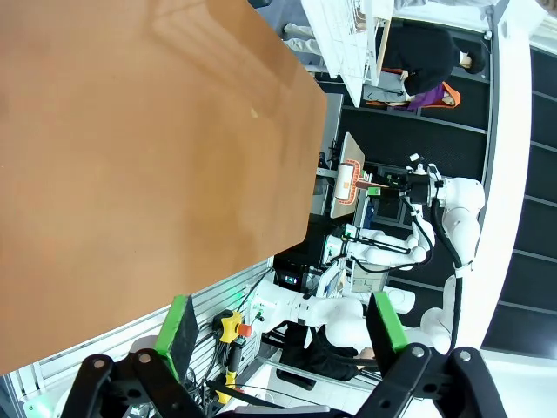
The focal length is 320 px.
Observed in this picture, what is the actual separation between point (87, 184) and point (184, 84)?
21.7 centimetres

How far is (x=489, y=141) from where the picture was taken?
319.1 centimetres

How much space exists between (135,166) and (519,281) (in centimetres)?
433.0

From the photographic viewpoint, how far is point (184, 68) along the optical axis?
0.43 m

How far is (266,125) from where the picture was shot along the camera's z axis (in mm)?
742

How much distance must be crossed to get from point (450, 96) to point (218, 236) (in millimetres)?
3244

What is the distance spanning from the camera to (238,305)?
101.4 cm

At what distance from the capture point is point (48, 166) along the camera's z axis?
0.27 m

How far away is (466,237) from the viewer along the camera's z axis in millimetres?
750

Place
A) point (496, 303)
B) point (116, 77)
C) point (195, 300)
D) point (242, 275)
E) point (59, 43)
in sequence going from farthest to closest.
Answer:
point (496, 303), point (242, 275), point (195, 300), point (116, 77), point (59, 43)

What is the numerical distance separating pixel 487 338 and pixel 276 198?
4.05 metres

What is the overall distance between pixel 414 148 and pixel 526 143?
1467 mm

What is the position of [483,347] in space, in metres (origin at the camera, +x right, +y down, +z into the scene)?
(2.750, 1.798, 3.329)

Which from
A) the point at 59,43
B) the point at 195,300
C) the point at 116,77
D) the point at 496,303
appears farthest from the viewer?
the point at 496,303

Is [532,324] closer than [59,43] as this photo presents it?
No

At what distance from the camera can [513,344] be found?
3.16 meters

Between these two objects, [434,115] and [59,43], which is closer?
[59,43]

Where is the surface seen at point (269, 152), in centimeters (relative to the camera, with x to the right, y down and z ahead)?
(-2.3, -15.4, 78.9)

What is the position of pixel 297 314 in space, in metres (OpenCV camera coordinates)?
(0.066, 0.351, 1.058)

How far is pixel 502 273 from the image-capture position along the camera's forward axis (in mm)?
3125

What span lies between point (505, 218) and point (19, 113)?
410.4 cm

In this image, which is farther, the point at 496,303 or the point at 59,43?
the point at 496,303

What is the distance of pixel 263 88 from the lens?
682 mm
